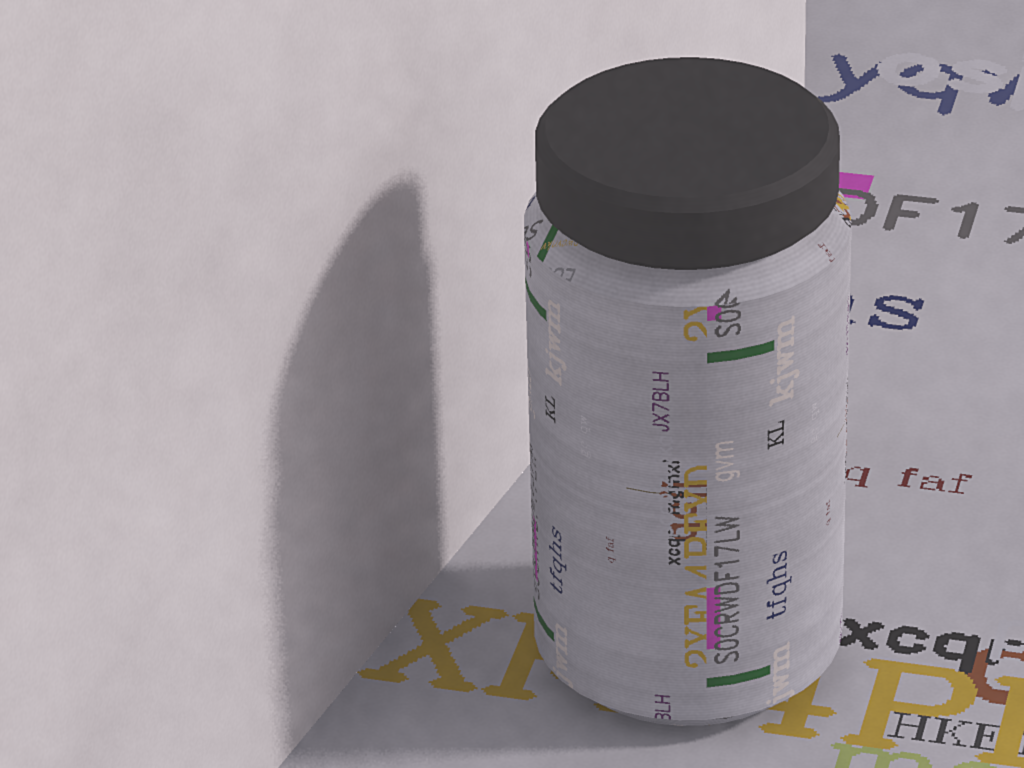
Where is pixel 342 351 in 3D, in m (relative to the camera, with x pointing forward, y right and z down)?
(0.784, -0.032, -0.006)

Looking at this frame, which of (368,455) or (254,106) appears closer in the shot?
(254,106)

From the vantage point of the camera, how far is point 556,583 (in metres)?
0.80

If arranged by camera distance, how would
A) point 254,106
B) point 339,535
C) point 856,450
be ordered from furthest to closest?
point 856,450 > point 339,535 > point 254,106

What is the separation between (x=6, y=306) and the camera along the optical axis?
0.66 metres

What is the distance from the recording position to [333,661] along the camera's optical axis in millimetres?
812

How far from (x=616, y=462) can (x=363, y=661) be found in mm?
84

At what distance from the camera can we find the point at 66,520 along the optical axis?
69.8cm

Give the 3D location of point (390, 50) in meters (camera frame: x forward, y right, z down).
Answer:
(0.775, -0.022, -0.062)

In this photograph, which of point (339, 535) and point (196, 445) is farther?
point (339, 535)

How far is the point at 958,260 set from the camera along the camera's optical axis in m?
0.95

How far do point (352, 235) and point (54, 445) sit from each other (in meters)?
0.11

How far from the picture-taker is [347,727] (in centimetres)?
80.9

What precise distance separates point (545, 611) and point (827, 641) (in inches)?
2.15

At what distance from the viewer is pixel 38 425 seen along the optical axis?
68.2 cm

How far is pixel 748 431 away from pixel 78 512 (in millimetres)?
132

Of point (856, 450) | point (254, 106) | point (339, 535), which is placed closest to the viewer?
point (254, 106)

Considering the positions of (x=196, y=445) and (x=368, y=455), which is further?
(x=368, y=455)

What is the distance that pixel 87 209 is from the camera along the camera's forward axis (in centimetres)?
68.1

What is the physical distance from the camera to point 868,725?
31.73 inches

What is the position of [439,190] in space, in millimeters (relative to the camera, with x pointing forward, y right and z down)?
(809, -14, -37)

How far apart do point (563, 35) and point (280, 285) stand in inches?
4.74

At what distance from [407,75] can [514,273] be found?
8.0 centimetres
